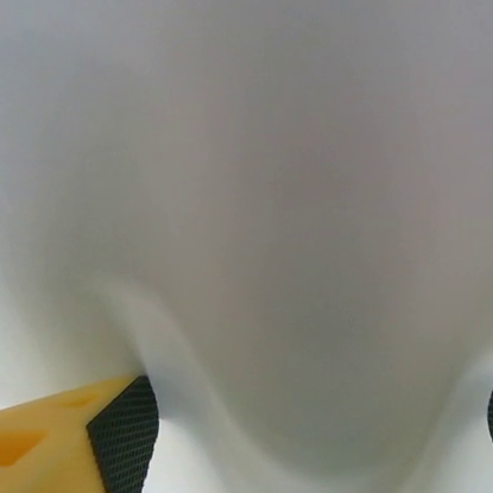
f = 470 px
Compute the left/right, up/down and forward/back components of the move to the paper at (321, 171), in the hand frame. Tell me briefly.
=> 0.1 cm to the left, 4.9 cm up and 0.4 cm back in the hand's frame.
